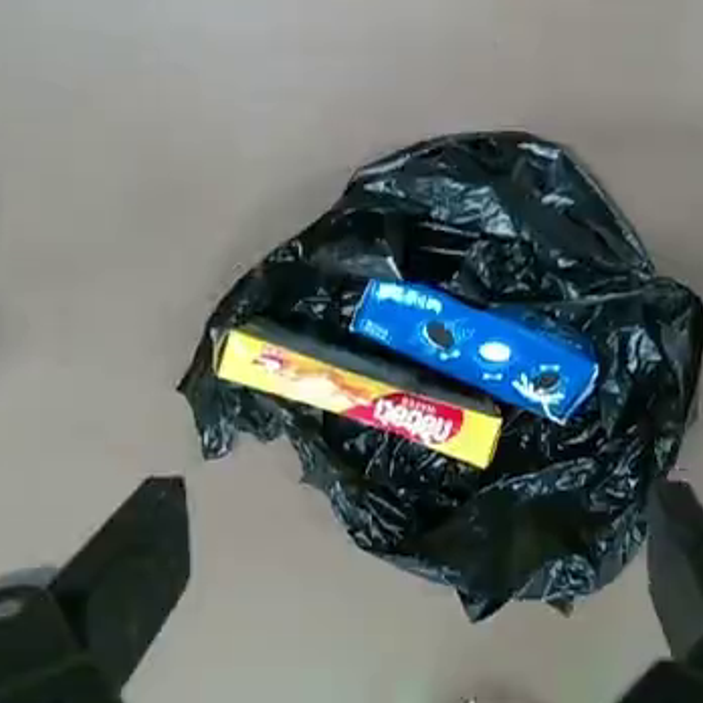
> How much is the width of the shiny black bag, in millimeters?
About 333 mm.
> How wide do my fingers need to spread to hold the yellow-and-red packet, in millimeters?
About 37 mm.
> What's the range from the camera to the shiny black bag, in millimeters?
About 512 mm.
> What is the depth value of the yellow-and-red packet, in millimeters?
About 544 mm.
> Roughly how long would you say the yellow-and-red packet is, in millimeters?
About 203 mm.
